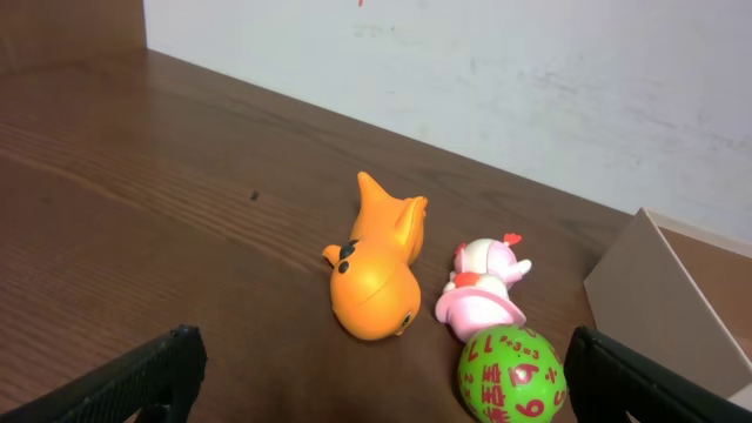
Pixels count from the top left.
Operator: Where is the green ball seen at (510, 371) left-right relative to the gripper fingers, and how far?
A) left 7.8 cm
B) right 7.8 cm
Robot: B) right 7.8 cm
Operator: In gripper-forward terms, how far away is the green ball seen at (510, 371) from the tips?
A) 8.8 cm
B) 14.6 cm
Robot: A) 8.8 cm
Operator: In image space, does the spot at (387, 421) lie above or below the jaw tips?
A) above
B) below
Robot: B) below
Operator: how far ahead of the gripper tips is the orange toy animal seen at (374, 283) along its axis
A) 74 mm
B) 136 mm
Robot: B) 136 mm
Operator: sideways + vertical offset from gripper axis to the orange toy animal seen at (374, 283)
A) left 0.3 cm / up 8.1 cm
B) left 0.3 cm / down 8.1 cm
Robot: B) left 0.3 cm / down 8.1 cm
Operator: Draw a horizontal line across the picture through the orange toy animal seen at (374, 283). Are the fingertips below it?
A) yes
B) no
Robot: A) yes
